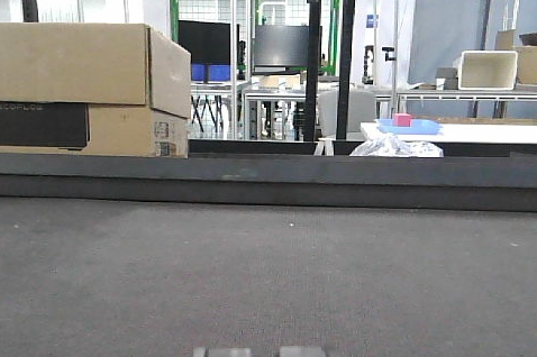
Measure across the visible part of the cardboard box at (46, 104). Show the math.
True size: about 20.7 cm
Opposite edges: (45, 152), (48, 24)
Size in pixels = sqrt((48 - 45)^2 + (152 - 24)^2) = 128 px
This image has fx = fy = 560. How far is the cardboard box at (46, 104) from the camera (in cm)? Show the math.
Depth = focal length * true size / size in pixels = 560 * 20.7 / 128 = 90.6 cm
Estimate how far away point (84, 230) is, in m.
0.793
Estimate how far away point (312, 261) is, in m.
0.677
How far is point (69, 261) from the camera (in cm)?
67.6
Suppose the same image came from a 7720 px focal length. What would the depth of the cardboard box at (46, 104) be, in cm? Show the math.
Depth = focal length * true size / size in pixels = 7720 * 20.7 / 128 = 1248.5 cm
